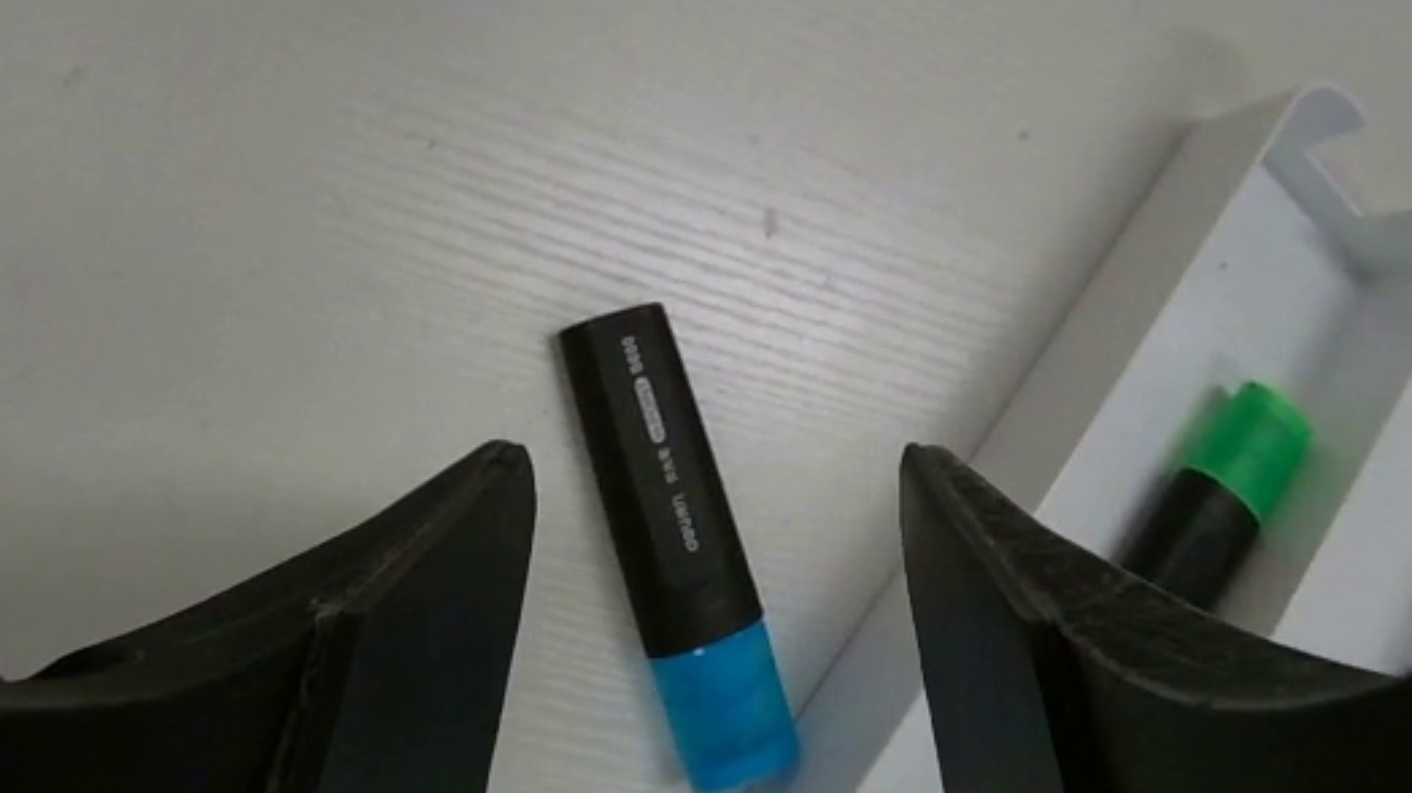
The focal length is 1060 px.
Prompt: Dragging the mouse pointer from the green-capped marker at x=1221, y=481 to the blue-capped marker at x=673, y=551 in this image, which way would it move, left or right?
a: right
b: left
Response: b

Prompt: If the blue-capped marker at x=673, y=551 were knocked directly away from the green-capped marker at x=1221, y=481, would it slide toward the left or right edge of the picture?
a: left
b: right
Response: a

